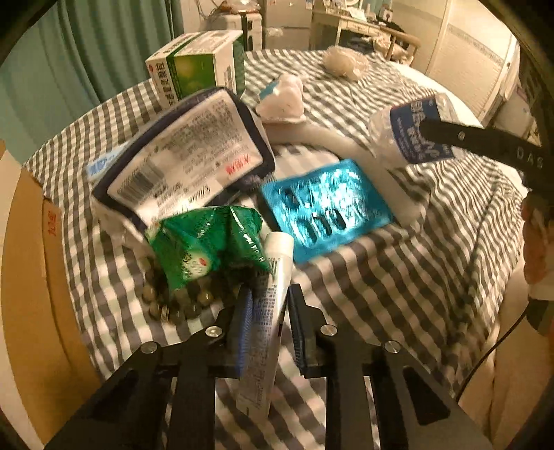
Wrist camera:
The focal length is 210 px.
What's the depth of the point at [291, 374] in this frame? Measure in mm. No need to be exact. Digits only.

109

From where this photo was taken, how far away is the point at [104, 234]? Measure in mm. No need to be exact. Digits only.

139

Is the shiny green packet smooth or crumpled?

Crumpled.

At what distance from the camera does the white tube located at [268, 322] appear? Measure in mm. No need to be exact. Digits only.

102

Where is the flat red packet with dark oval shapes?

That packet is blue, not red; it's near the middle.

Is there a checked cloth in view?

Yes, a black and white checked cloth covers the surface.

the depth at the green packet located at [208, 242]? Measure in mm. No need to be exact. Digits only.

106

